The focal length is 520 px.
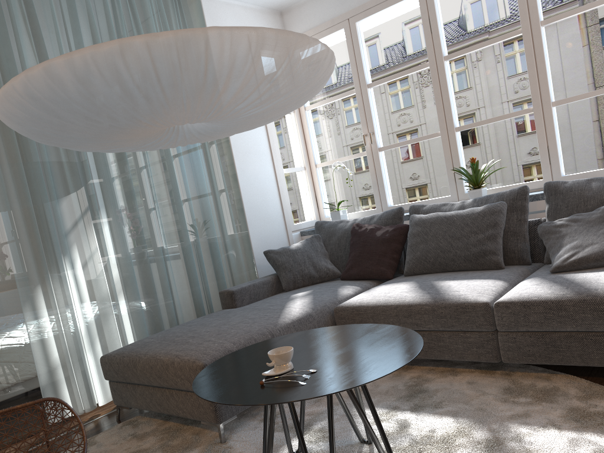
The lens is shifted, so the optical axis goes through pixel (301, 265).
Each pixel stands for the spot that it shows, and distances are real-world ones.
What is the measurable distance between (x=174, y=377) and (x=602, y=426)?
6.00 feet

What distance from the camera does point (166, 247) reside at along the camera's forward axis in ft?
11.9

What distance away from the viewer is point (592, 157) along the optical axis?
167 feet

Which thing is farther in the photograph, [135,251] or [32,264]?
[135,251]

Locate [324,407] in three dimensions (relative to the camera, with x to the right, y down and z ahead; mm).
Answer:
(111, 713, 2626)

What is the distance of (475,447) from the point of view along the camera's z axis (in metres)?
1.96

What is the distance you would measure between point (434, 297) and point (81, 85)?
6.26 ft

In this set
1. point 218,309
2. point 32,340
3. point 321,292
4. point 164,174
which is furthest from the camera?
point 218,309

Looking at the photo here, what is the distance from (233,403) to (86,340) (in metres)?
1.92

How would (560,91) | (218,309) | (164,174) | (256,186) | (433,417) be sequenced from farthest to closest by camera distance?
(560,91) > (256,186) > (218,309) > (164,174) > (433,417)

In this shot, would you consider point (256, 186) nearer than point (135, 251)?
No

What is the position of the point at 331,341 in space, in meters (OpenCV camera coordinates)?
(0.12, 0.30, 2.07)

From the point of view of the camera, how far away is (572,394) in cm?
223

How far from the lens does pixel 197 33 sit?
5.52ft

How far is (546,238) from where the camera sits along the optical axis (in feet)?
9.53

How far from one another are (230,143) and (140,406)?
2214 millimetres

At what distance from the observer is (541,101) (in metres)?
3.55

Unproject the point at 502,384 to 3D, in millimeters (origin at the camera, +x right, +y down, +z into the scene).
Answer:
(950, 565, 2473)

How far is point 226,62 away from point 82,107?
0.54m

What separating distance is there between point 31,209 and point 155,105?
1505 mm

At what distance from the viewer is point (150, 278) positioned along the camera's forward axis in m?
3.53

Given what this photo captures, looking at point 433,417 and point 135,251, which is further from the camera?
point 135,251

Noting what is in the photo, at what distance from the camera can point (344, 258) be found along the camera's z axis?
3.94 meters
